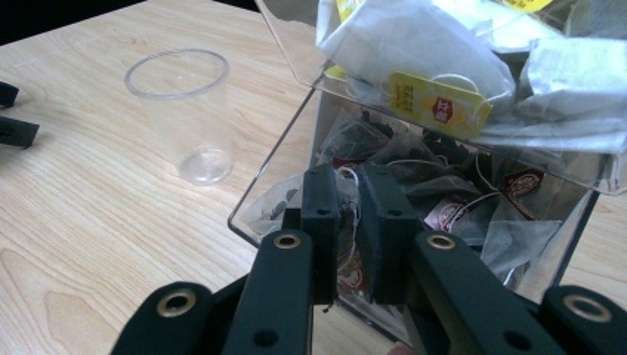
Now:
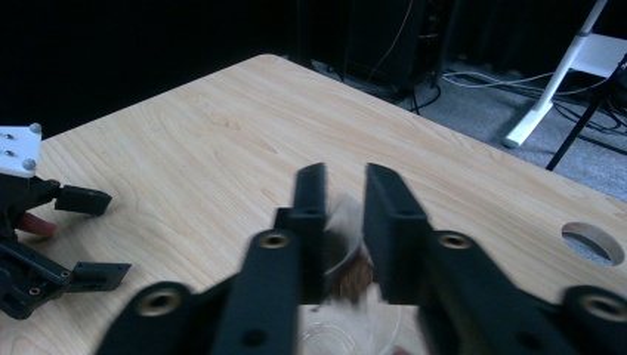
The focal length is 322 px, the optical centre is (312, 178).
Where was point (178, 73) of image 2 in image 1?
hidden
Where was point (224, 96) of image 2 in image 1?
[132, 24]
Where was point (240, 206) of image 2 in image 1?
[143, 91]
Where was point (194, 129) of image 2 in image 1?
[102, 47]
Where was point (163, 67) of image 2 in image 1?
hidden
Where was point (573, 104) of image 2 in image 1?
hidden
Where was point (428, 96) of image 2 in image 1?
hidden
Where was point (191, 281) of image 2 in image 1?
[97, 137]
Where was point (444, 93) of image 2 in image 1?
hidden
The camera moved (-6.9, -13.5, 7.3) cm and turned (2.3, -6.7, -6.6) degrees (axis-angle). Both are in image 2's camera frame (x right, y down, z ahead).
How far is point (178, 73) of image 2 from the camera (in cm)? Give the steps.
In image 1: hidden, so can't triangulate
Estimated depth: about 102.7 cm
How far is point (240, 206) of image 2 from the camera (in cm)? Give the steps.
In image 1: (143, 91)
Lens distortion: small
Without the rotation = (143, 91) rotated by (-2.3, 6.7, 6.6) degrees = (199, 93)
Shift in y = 93 - 206 = -113 px
Pixels from centre = 93 - 178 = -85 px
Depth = (focal length * move down - pixels from centre * move ahead) / shift = (322 * (-13.5) - (-85) * 7.3) / (-113) = (-4347 - (-620.5)) / (-113) = -3726.5 / (-113) = 33.0 cm
